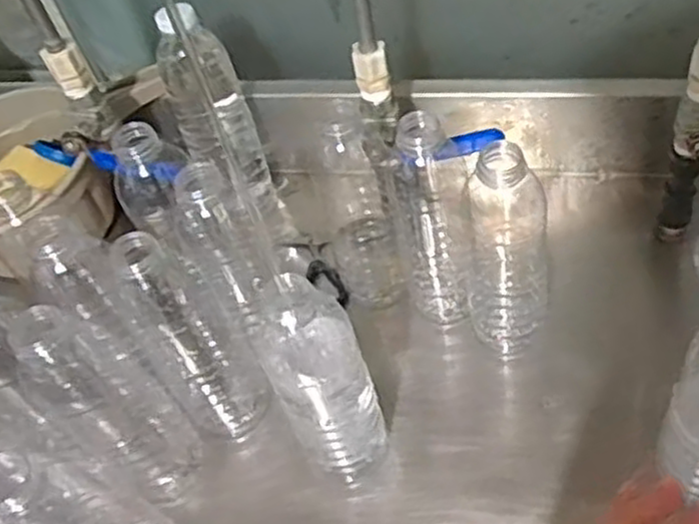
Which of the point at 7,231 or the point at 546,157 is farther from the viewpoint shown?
the point at 546,157

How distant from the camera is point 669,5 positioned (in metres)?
0.655

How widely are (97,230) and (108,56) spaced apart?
0.210 metres

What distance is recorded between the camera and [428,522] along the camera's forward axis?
0.560m

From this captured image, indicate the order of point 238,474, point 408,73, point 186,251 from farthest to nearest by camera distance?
1. point 408,73
2. point 238,474
3. point 186,251

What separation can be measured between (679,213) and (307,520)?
0.395 meters

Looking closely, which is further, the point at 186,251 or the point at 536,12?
the point at 536,12

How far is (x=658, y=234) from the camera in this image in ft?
2.135

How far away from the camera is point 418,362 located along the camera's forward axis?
650 millimetres

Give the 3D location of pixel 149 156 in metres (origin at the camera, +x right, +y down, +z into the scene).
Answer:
(-0.139, -0.075, 0.548)

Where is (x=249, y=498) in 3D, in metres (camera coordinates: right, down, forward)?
(-0.073, 0.178, 0.597)

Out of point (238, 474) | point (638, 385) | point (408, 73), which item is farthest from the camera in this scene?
point (408, 73)

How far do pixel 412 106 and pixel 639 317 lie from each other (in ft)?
0.950

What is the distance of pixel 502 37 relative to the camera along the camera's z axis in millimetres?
706

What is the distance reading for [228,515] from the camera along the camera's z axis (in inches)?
23.27

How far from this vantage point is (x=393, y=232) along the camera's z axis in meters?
0.626

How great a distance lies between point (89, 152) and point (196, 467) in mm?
273

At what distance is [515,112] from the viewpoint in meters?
0.669

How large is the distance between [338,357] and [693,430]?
22.1 centimetres

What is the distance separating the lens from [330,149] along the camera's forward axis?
0.535 m

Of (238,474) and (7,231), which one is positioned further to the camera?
(238,474)

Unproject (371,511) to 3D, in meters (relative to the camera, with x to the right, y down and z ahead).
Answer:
(0.017, 0.183, 0.570)

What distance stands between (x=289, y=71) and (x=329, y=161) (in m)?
0.307
